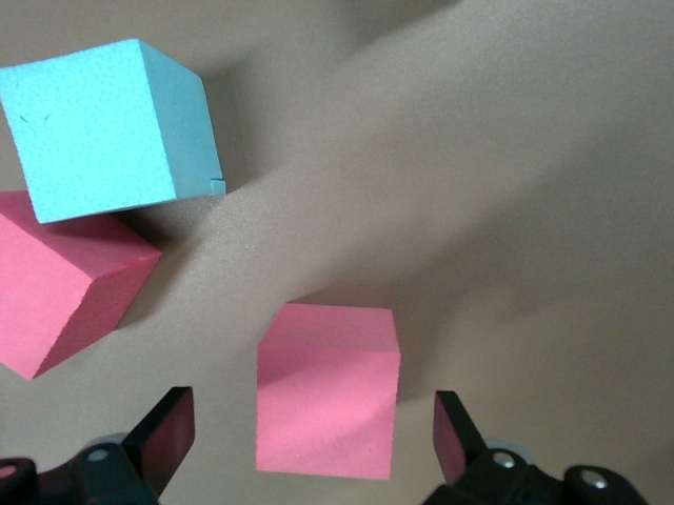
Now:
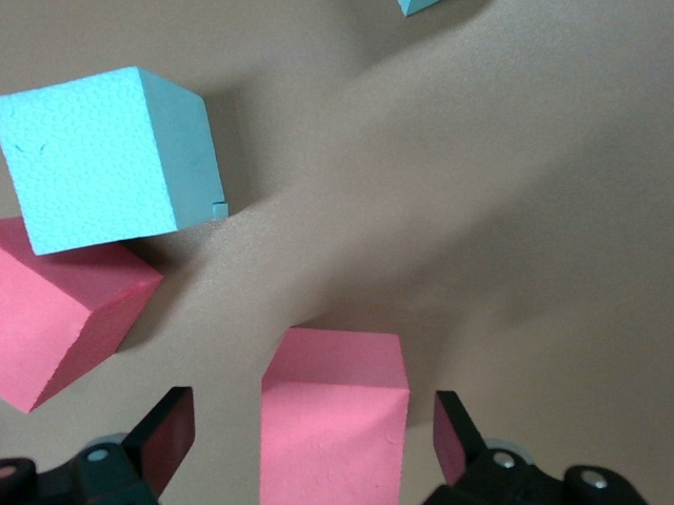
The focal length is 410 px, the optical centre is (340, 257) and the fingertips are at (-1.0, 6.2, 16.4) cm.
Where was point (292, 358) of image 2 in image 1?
[287, 328]
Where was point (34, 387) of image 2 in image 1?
[37, 354]
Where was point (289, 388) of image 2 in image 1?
[284, 355]
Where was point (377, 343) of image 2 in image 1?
[371, 317]
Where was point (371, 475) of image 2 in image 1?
[364, 438]
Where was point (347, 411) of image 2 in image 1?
[340, 376]
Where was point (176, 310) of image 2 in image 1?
[175, 287]
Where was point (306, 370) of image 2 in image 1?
[301, 339]
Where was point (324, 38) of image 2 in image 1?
[319, 19]
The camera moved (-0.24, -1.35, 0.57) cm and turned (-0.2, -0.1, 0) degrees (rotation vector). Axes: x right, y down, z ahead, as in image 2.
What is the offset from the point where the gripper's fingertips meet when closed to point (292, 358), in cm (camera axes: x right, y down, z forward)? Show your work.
In image 1: (287, 328)
Lens distortion: small
With the camera's turn undone = (287, 328) rotated by (0.2, 0.1, 0) degrees = (288, 327)
Parallax in y = 327 - 358 = -31 px
Pixels from centre = 327 - 257 = 70 px
Depth = (focal length × move down - pixels from centre × move ahead) / parallax = (410 × (-1.35) - 70 × 0.57) / (-31) = (-553.5 - 39.9) / (-31) = -593.4 / (-31) = 19.1 cm
Right of the camera = (x - centre x) × depth / focal length = (292 - 340) × 19.1 / 410 = -2.2 cm
Down from the camera = (y - centre y) × depth / focal length = (358 - 257) × 19.1 / 410 = 4.7 cm
Offset = (right, down, depth) - fingertips = (-2.2, 4.7, 19.1) - (-1.0, 6.2, 16.4) = (-1.2, -1.5, 2.7) cm
If I closed now, would that point be between the fingertips? no
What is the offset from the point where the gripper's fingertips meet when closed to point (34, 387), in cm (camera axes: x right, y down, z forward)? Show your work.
In image 1: (37, 354)
Lens distortion: small
With the camera's turn undone = (37, 354) rotated by (0.2, 0.1, 0) degrees = (38, 352)
Parallax in y = 352 - 387 = -35 px
Pixels from centre = 352 - 257 = 95 px
Depth = (focal length × move down - pixels from centre × move ahead) / parallax = (410 × (-1.35) - 95 × 0.57) / (-35) = (-553.5 - 54.15) / (-35) = -607.65 / (-35) = 17.4 cm
Right of the camera ≈ -13.2 cm
Down from the camera ≈ 5.6 cm
Offset = (right, down, depth) - fingertips = (-13.2, 5.6, 17.4) - (-1.0, 6.2, 16.4) = (-12.2, -0.6, 1.0) cm
If I closed now, would that point be between the fingertips? no
